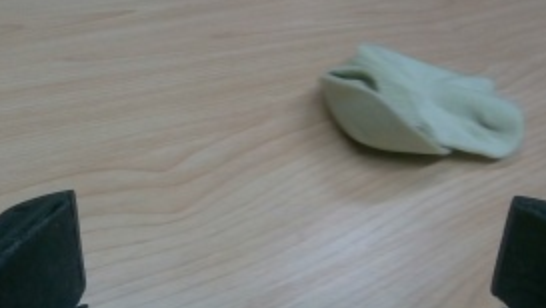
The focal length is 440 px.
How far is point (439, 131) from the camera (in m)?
0.209
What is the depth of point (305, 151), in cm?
20.7
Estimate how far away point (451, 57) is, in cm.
28.6
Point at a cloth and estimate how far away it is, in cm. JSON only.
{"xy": [449, 119], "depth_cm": 22.2}
